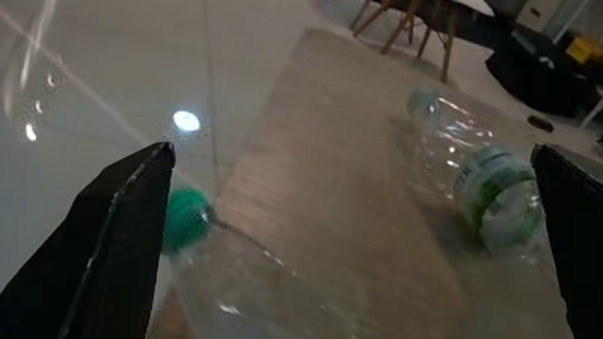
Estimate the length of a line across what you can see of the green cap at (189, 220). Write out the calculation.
True size ≈ 2.9 cm
Edges: (186, 245), (194, 188)
Size in the image = sqrt((194 - 186)^2 + (245 - 188)^2) = 58 px
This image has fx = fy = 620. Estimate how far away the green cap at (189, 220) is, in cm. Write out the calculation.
Depth = focal length * true size / size in the image = 620 * 2.9 / 58 = 31.0 cm
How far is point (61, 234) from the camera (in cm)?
7.8
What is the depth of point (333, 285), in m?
0.357
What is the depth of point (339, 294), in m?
0.352
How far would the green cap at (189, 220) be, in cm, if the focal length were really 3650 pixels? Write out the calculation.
Depth = focal length * true size / size in the image = 3650 * 2.9 / 58 = 182.5 cm
